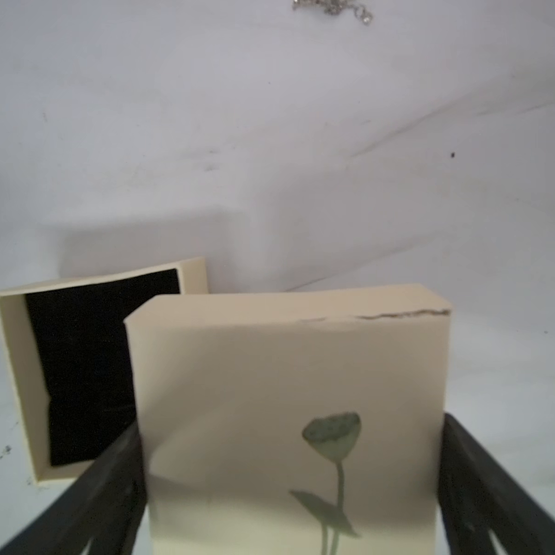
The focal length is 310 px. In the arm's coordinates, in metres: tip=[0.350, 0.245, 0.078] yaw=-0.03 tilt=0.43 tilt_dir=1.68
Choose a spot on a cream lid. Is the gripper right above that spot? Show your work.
Cream lid: at (283, 374)
Where the gripper would land: (286, 443)
Error right in the picture ≈ 0.000 m
Error up in the picture ≈ 0.025 m
Picture right, in the arm's axes = (cos(yaw), sin(yaw)) = (cos(-0.03), sin(-0.03)) = (1.000, -0.030)
Picture up, in the arm's axes = (-sin(yaw), cos(yaw)) = (0.030, 1.000)
Move = error right · picture right + error up · picture up = 0.000 · (1.000, -0.030) + 0.025 · (0.030, 1.000) = (0.001, 0.025) m
Target = tip + move = (0.350, 0.245) + (0.001, 0.025) = (0.351, 0.270) m
Length of the move = √(0.001² + 0.025²) = 0.025 m
Lined up (within 0.02 m)? 0.025 ≥ 0.02, so no
